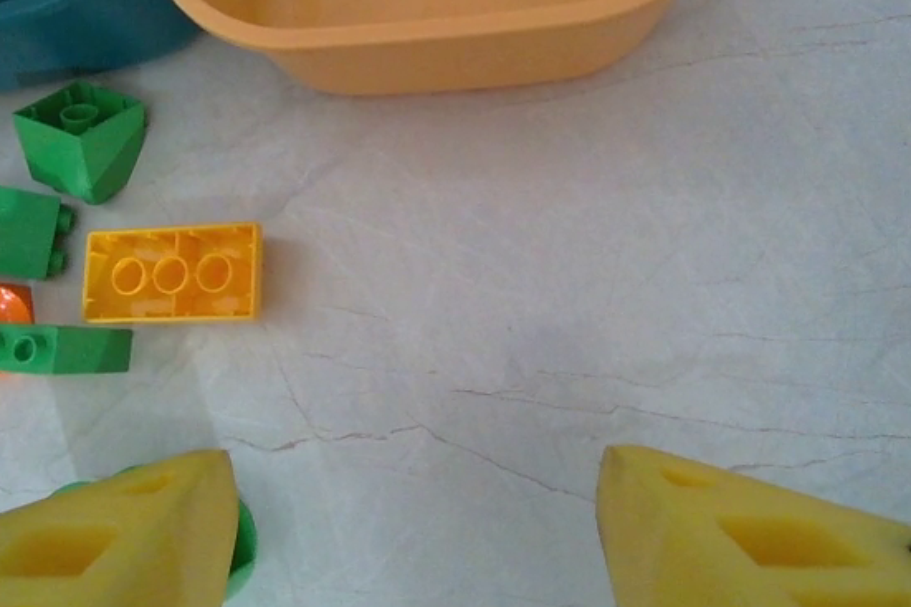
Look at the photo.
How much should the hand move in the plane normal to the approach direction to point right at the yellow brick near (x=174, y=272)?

left by 7.9 cm, down by 3.4 cm

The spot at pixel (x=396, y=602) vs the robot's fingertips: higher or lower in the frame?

lower

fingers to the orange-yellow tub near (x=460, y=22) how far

roughly 11.0 cm

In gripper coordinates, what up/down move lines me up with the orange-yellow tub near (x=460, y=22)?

up by 5.0 cm

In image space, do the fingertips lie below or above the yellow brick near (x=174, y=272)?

below

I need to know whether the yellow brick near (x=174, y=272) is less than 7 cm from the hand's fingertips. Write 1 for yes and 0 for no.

0

